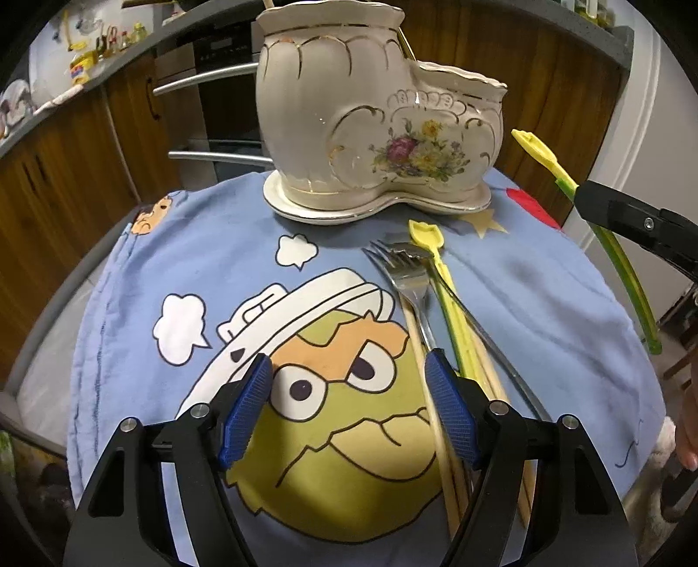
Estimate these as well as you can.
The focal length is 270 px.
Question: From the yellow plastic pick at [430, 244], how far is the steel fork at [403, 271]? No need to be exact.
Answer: Approximately 4 cm

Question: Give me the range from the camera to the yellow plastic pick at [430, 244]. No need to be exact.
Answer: Approximately 17 cm

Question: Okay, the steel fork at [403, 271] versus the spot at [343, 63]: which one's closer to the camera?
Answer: The spot at [343, 63]

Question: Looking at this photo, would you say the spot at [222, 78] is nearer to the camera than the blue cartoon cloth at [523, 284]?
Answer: No

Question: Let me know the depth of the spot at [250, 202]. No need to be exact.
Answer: Approximately 20 cm

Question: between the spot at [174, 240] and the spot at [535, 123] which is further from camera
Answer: The spot at [535, 123]

